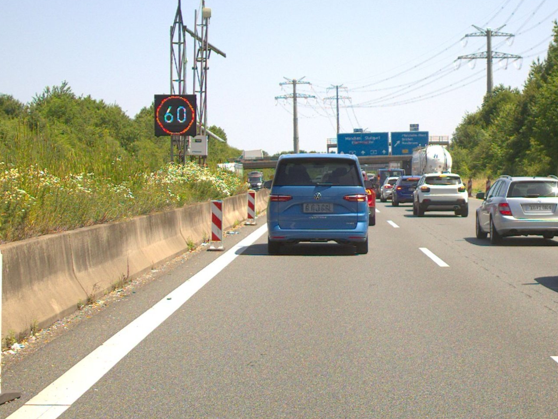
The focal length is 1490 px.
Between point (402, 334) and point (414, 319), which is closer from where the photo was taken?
point (402, 334)

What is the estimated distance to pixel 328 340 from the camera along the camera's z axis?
1334 centimetres

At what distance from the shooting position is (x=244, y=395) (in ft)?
33.0

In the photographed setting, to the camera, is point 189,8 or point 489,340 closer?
point 489,340

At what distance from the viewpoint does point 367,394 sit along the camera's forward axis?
398 inches

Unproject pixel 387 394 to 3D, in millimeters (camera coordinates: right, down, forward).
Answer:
(745, 1261, 10197)

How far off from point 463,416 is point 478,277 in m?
11.9

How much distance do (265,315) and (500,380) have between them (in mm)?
5065

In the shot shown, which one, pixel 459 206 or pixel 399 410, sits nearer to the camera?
pixel 399 410

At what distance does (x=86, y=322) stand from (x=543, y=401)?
6.33 metres

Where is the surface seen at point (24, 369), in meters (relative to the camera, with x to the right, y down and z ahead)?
(-1.93, 1.21, 11.43)

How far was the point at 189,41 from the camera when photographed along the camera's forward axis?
40.2 meters

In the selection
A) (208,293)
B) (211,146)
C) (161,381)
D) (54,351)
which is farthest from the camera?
(211,146)

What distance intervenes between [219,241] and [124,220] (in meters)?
10.6

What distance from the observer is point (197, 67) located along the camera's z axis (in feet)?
131

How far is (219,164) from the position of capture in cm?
4331

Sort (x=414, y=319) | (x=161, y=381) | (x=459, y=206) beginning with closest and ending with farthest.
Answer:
(x=161, y=381) → (x=414, y=319) → (x=459, y=206)

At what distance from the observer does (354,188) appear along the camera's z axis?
27.0m

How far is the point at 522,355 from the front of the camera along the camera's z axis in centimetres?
1218

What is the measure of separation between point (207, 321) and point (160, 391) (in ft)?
15.2

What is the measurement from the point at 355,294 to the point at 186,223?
987 cm

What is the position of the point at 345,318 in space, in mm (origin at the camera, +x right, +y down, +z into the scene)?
(691, 1120, 15395)

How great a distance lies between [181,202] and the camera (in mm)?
26605
